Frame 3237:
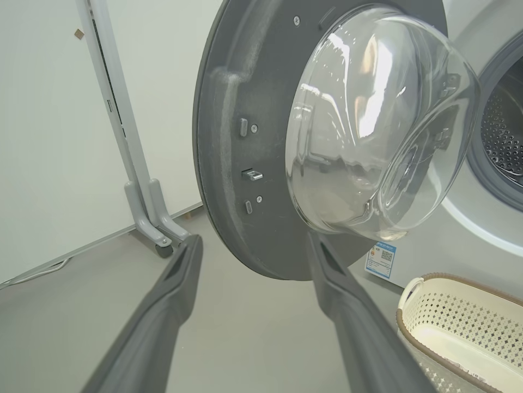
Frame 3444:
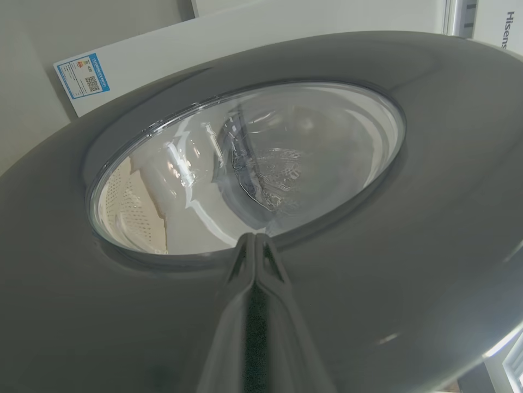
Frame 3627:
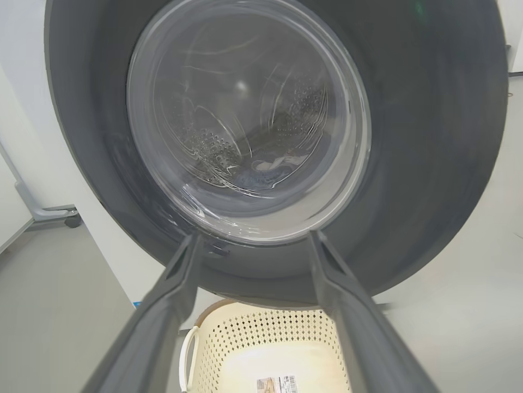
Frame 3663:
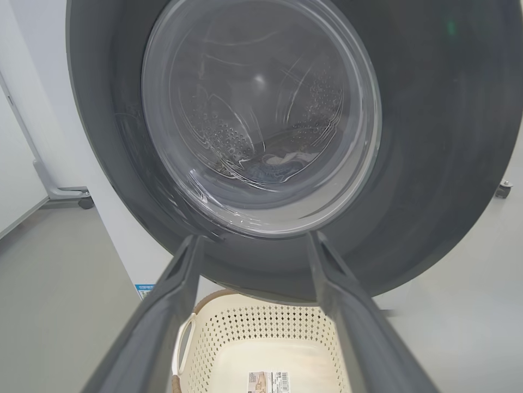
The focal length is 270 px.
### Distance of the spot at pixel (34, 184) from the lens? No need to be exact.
The depth is 1020 millimeters.

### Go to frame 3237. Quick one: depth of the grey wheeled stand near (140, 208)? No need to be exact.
Depth: 970 millimeters.

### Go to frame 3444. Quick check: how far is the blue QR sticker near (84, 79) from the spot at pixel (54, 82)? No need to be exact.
About 90 millimeters apart.

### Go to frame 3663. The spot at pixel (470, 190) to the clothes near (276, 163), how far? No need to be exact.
Straight line: 283 millimeters.

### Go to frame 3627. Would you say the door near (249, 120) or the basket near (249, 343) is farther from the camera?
The basket is deeper.

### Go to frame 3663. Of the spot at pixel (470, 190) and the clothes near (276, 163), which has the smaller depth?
Going with the spot at pixel (470, 190).

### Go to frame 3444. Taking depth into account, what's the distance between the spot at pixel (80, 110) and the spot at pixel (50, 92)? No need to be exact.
Best guess: 69 millimeters.

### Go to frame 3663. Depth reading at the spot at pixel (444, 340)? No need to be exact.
Around 550 millimeters.

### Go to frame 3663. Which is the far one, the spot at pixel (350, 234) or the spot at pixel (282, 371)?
The spot at pixel (282, 371), I'd say.

